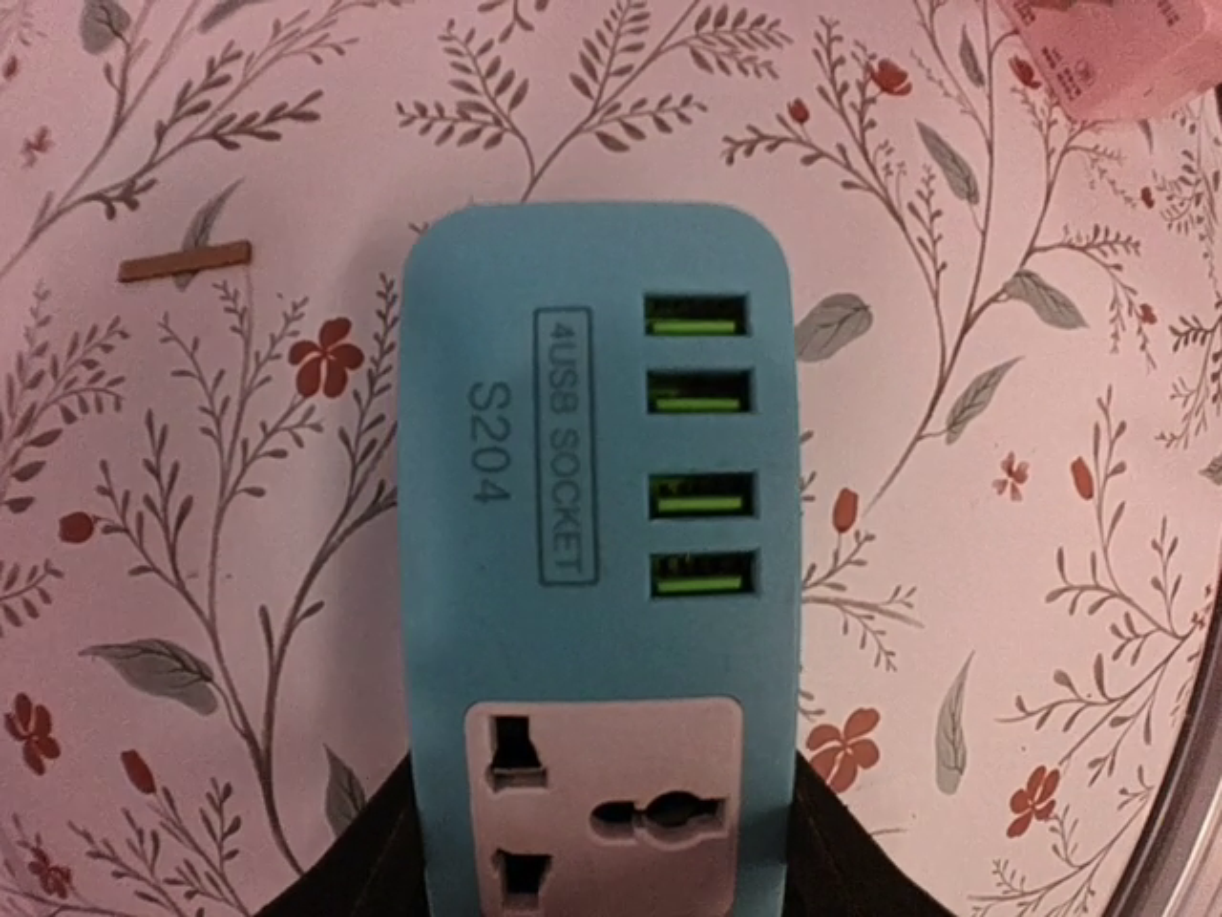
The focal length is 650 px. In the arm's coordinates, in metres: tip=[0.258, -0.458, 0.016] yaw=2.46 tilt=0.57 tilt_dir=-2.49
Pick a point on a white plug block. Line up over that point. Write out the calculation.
White plug block: pixel (604, 803)
Going straight down, the gripper lands at: (607, 785)
Offset right in the image ≈ -0.003 m
Offset up in the image ≈ 0.005 m (as if seen from straight overhead; perspective puts the point's pixel below the landing spot)
Image right, in the arm's axes = (cos(yaw), sin(yaw)) = (cos(2.46), sin(2.46)) = (-0.777, 0.630)
Image up, in the arm's axes = (-sin(yaw), cos(yaw)) = (-0.630, -0.777)
Move = offset right × image right + offset up × image up = -0.003 × (-0.777, 0.630) + 0.005 × (-0.630, -0.777) = (-0.001, -0.006) m
New position = tip + move = (0.258, -0.458) + (-0.001, -0.006) = (0.257, -0.464) m
Length of the move = √((-0.001)² + (-0.006)²) = 0.006 m
Lined up to begin with (within 0.02 m)? 0.006 < 0.02, so yes
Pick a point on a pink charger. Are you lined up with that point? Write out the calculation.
Pink charger: pixel (1089, 62)
Going straight down, the gripper lands at: (607, 785)
Offset right in the image ≈ 0.135 m
Offset up in the image ≈ 0.164 m
Image right, in the arm's axes = (cos(yaw), sin(yaw)) = (cos(2.46), sin(2.46)) = (-0.777, 0.630)
Image up, in the arm's axes = (-sin(yaw), cos(yaw)) = (-0.630, -0.777)
Move = offset right × image right + offset up × image up = 0.135 × (-0.777, 0.630) + 0.164 × (-0.630, -0.777) = (-0.208, -0.042) m
New position = tip + move = (0.258, -0.458) + (-0.208, -0.042) = (0.050, -0.500) m
Length of the move = √((-0.208)² + (-0.042)²) = 0.212 m
Lined up (within 0.02 m)? 0.212 ≥ 0.02, so no
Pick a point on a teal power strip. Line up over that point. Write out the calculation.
Teal power strip: pixel (600, 533)
Going straight down, the gripper lands at: (607, 785)
Offset right in the image ≈ -0.004 m
Offset up in the image ≈ 0.040 m
Image right, in the arm's axes = (cos(yaw), sin(yaw)) = (cos(2.46), sin(2.46)) = (-0.777, 0.630)
Image up, in the arm's axes = (-sin(yaw), cos(yaw)) = (-0.630, -0.777)
Move = offset right × image right + offset up × image up = -0.004 × (-0.777, 0.630) + 0.040 × (-0.630, -0.777) = (-0.022, -0.034) m
New position = tip + move = (0.258, -0.458) + (-0.022, -0.034) = (0.236, -0.492) m
Length of the move = √((-0.022)² + (-0.034)²) = 0.040 m
Lined up to begin with (within 0.02 m)? 0.040 ≥ 0.02, so no
